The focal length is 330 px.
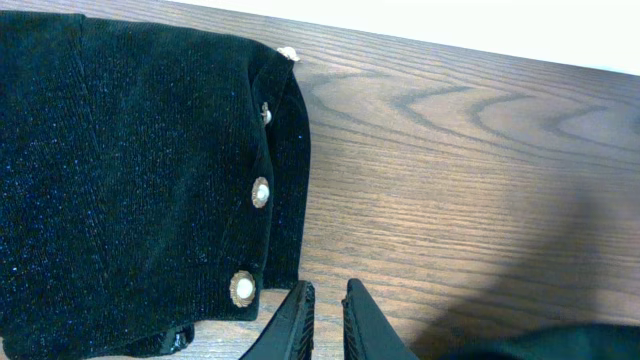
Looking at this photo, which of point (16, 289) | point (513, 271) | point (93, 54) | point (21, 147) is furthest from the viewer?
point (513, 271)

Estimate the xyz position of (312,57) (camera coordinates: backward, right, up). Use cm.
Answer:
(-38.1, -1.2, 14.4)

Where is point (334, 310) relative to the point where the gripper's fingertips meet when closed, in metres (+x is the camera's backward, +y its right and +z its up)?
(-0.192, 0.011, -0.082)

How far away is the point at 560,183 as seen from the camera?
0.378 metres

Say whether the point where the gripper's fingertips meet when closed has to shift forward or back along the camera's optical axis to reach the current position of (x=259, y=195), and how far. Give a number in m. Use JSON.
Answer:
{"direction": "forward", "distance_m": 0.148}

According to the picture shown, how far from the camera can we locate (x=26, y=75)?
0.251 m

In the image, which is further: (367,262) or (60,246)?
(367,262)

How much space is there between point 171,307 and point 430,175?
0.894 feet

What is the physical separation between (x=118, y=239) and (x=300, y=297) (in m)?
0.200

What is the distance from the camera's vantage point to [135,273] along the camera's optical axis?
222 mm

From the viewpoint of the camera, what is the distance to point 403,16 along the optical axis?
0.386 m

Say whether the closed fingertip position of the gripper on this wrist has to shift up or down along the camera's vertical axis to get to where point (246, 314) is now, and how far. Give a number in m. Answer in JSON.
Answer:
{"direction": "down", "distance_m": 0.060}

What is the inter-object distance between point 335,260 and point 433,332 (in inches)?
4.35

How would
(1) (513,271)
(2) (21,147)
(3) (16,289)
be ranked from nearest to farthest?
1. (3) (16,289)
2. (2) (21,147)
3. (1) (513,271)

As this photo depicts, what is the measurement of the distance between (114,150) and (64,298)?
106mm

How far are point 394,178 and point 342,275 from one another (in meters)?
0.115

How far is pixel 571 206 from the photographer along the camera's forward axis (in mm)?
369

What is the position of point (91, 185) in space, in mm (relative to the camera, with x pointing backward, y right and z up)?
(-235, -168, -4)

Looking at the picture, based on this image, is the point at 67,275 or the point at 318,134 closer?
the point at 67,275

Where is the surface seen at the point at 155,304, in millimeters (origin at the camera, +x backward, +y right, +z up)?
(-217, -112, -83)

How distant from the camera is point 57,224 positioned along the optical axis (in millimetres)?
224

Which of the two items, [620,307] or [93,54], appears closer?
[93,54]

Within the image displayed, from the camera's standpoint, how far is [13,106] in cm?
24.0

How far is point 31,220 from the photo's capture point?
222 millimetres

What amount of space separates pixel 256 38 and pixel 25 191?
0.264 meters

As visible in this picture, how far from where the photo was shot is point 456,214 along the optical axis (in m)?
0.341

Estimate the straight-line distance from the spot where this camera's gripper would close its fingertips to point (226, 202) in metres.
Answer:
0.160
